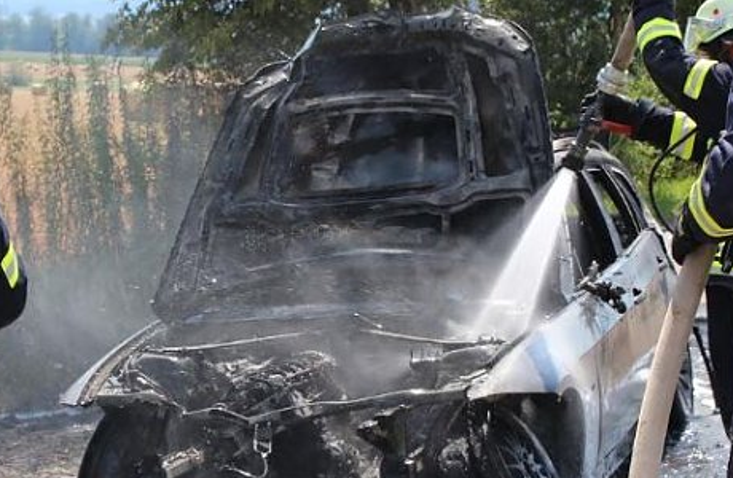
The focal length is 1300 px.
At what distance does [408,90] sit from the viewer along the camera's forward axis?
6.45 m

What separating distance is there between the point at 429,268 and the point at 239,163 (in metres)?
1.12

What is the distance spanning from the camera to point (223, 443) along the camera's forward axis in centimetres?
511

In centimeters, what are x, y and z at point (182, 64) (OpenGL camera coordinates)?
(-163, 154, -1141)

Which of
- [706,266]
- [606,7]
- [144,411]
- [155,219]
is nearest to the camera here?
[706,266]

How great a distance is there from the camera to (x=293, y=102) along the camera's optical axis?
6.51 m

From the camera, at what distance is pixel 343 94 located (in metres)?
6.52

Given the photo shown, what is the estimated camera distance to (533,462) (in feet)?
16.2

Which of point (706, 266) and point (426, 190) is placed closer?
point (706, 266)

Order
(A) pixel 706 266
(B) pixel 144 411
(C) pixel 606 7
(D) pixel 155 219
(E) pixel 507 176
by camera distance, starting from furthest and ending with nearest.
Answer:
(C) pixel 606 7, (D) pixel 155 219, (E) pixel 507 176, (B) pixel 144 411, (A) pixel 706 266

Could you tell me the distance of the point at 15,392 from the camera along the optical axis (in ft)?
26.6

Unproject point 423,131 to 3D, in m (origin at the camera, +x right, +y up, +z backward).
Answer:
(0.28, 0.54, -6.50)

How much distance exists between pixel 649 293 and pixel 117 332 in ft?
14.2

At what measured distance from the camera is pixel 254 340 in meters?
5.45

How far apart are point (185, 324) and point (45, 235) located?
178 inches

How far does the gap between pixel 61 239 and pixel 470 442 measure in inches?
235

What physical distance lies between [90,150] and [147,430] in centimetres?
528

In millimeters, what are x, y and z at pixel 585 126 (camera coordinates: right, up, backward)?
(777, 399, -4607)

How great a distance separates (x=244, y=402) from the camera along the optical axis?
4.92 metres

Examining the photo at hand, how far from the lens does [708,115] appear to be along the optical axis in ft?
12.4

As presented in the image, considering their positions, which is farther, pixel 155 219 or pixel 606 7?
pixel 606 7

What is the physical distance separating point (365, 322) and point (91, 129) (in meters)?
5.35
